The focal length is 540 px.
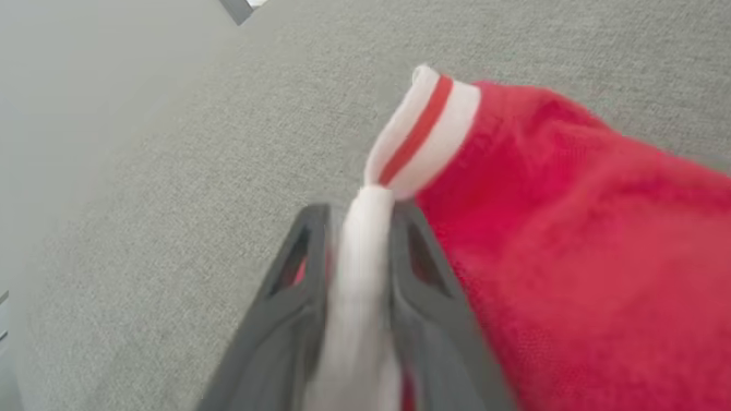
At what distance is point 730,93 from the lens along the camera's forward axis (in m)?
0.157

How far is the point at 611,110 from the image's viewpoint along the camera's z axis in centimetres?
17.9

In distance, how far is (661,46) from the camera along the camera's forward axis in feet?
0.615

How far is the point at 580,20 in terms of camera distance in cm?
22.5

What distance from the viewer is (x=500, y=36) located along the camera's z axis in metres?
0.251

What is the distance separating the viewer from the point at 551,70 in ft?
0.691

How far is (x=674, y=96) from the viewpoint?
16.9cm

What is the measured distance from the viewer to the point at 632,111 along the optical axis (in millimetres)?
174
